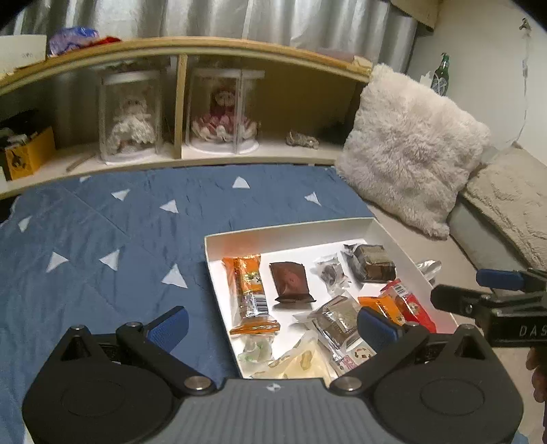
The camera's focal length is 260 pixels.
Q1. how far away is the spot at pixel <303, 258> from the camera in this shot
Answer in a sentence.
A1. The spot at pixel <303, 258> sits about 0.415 m away.

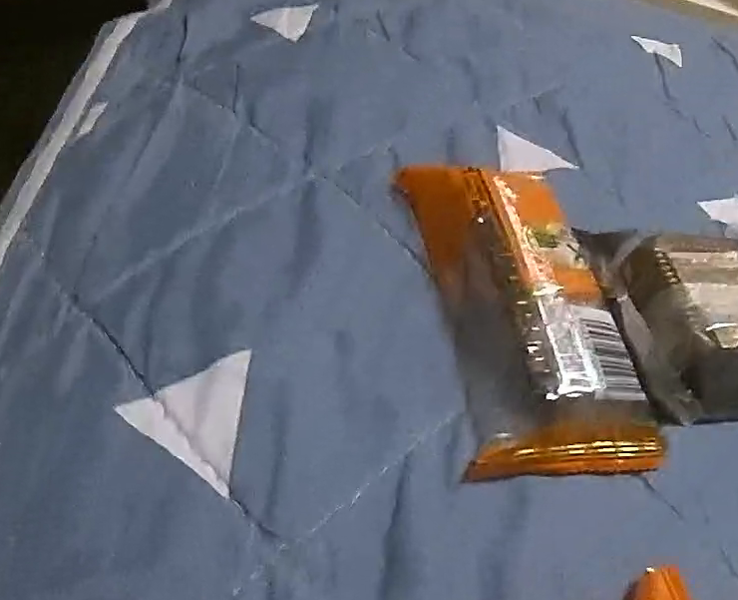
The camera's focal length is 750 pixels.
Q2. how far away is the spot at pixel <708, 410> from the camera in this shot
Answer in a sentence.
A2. The spot at pixel <708, 410> sits about 0.225 m away.

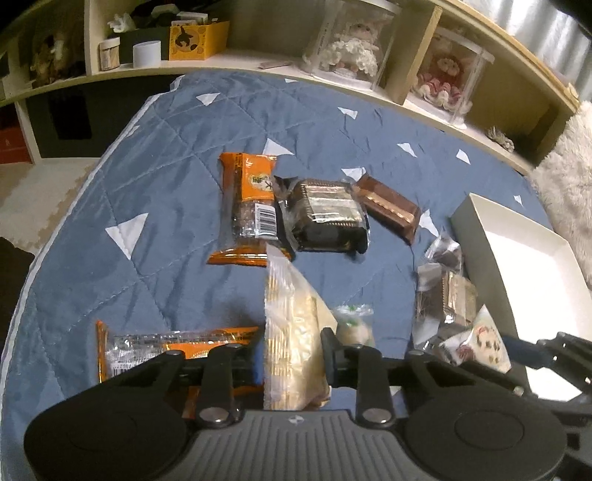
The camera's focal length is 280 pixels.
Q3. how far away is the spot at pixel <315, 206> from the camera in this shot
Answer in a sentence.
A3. The spot at pixel <315, 206> sits about 0.224 m away.

